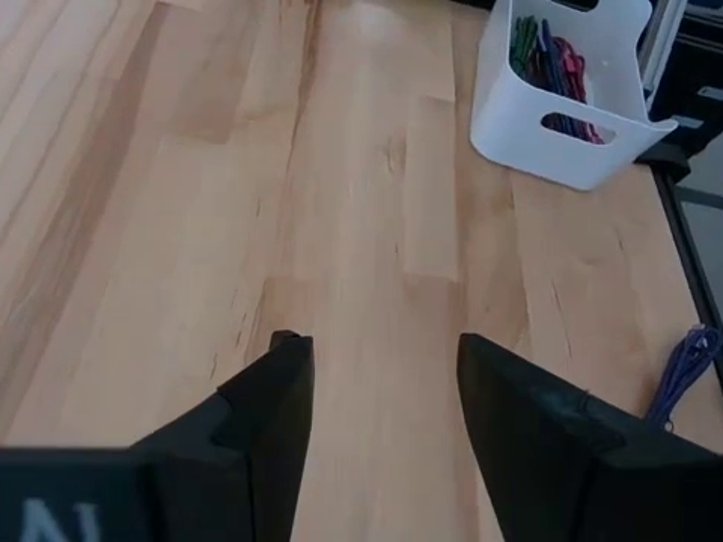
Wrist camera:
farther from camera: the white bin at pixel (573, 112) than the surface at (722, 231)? no
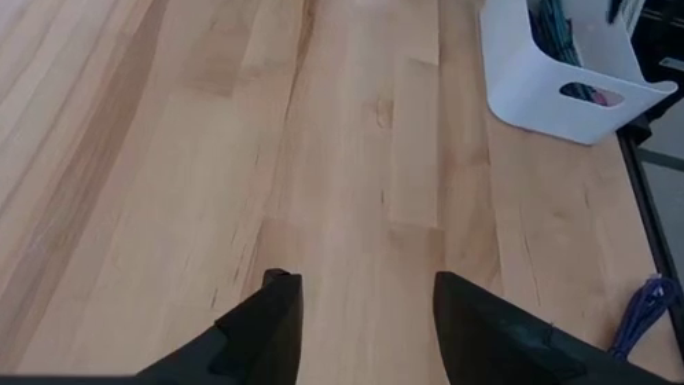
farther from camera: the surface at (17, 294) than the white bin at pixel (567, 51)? no
